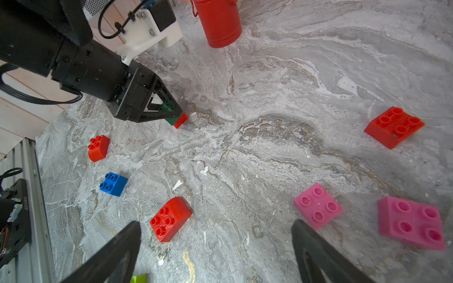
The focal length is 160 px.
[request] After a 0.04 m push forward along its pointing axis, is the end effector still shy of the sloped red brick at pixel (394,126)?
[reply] Yes
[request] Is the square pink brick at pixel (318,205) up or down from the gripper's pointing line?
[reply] Down
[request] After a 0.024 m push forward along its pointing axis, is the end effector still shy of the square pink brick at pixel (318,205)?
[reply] Yes
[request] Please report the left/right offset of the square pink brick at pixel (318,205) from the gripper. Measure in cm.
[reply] Right 10.4 cm
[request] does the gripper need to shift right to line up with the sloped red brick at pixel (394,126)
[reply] Yes
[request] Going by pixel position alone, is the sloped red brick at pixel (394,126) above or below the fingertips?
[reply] Above
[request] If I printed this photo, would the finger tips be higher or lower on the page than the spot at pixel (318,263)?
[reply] Higher
